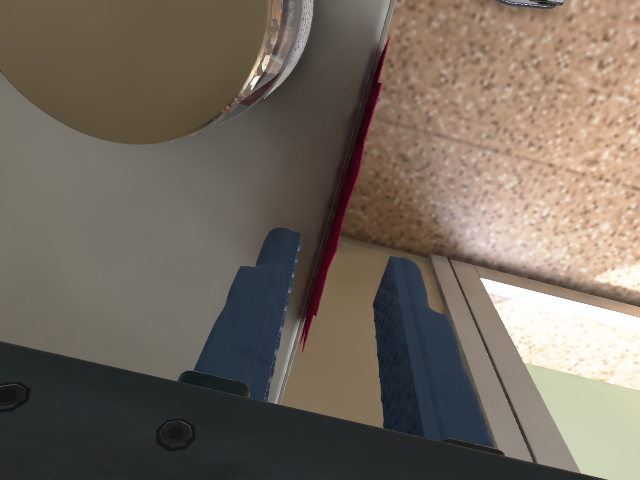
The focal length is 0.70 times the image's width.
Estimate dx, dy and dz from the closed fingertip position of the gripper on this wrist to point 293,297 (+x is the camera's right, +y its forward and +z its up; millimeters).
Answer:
(-19, 72, -19)

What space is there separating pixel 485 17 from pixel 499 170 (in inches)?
16.10

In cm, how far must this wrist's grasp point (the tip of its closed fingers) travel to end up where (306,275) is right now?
6.8

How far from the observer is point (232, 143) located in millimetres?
192

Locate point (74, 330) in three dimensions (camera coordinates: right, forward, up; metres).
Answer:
(-0.131, 0.241, -0.048)

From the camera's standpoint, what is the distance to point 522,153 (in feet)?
4.186

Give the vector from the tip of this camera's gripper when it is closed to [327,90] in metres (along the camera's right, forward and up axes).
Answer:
(-0.003, 0.029, 0.070)

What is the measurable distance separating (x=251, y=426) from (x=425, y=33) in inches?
49.76

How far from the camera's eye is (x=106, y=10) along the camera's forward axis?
92 mm

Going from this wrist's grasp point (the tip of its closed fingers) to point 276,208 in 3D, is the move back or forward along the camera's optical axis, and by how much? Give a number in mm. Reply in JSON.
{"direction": "forward", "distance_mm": 52}

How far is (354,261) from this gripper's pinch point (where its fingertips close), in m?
1.141

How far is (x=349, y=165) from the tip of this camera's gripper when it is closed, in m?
0.062

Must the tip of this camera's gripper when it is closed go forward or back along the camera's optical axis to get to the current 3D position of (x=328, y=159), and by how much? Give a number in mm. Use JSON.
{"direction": "forward", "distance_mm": 41}

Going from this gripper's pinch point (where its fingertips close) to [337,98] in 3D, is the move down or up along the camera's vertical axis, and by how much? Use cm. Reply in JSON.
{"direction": "up", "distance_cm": 6.7}

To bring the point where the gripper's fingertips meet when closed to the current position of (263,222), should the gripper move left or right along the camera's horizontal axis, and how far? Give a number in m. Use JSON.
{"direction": "left", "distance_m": 0.032}

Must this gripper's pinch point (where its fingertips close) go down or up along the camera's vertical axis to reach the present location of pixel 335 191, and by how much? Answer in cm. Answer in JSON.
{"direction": "up", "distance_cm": 3.1}

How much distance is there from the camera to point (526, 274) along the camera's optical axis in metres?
1.439

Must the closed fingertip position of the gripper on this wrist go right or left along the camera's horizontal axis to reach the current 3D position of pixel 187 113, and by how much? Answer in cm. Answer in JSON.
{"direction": "left", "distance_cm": 3.6}

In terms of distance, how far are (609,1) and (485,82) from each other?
0.330m

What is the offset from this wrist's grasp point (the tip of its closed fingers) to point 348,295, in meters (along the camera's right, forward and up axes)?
(0.065, 0.965, -0.128)
